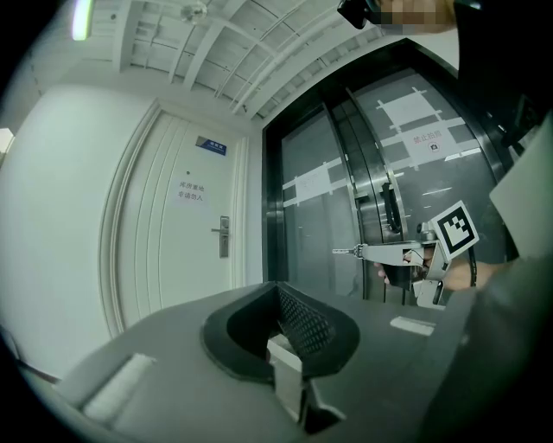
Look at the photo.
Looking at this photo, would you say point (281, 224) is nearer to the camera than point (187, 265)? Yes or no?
no
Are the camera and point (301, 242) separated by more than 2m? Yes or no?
no
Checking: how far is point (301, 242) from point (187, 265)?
approx. 0.879m
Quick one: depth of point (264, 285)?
approx. 0.098m
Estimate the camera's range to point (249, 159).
approx. 1.287m
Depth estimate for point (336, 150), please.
approx. 0.886m
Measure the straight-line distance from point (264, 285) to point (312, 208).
approx. 0.958m
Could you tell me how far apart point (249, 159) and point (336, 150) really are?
approx. 0.857m
